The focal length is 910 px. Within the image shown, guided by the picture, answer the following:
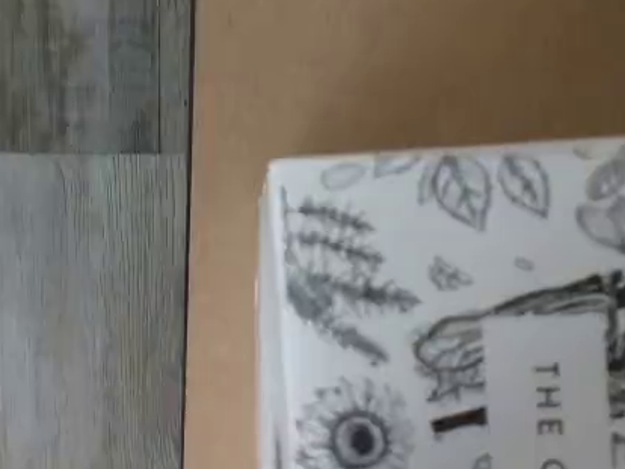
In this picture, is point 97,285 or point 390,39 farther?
point 97,285

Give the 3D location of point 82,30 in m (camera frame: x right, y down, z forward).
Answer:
(-0.092, -0.081, 0.361)

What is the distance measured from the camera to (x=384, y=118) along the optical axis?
29.7 cm

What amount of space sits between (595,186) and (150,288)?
27.1cm

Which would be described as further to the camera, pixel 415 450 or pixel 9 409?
pixel 9 409

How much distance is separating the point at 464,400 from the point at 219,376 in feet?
0.624

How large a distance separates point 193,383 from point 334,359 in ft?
0.623

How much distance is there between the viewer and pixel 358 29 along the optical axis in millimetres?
296

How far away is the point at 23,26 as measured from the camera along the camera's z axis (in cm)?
35.9

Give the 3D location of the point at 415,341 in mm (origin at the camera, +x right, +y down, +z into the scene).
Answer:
(13, 13, 112)

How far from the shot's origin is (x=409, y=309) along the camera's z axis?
0.369ft

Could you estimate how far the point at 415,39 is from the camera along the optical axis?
0.976 ft

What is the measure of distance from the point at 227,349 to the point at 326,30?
108 millimetres

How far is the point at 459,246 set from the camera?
0.113 m

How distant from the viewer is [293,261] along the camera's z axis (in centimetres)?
11.2

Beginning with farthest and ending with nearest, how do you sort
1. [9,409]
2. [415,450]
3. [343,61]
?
[9,409], [343,61], [415,450]

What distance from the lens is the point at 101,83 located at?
1.189 feet

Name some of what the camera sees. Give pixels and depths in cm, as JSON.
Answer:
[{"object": "tan board", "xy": [384, 6], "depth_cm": 29.7}]
